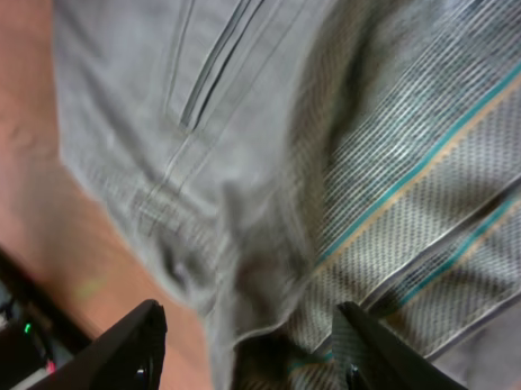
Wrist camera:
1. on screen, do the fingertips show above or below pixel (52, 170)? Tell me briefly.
The fingertips appear below pixel (52, 170) in the picture.
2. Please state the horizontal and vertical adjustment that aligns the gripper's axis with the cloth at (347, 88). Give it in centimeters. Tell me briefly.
Translate 3.8 centimeters right and 4.7 centimeters up.
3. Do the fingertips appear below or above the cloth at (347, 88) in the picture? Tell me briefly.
In the picture, the fingertips are below the cloth at (347, 88).
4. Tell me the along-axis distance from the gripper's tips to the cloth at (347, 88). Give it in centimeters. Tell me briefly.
7.2 centimeters from the fingertips.
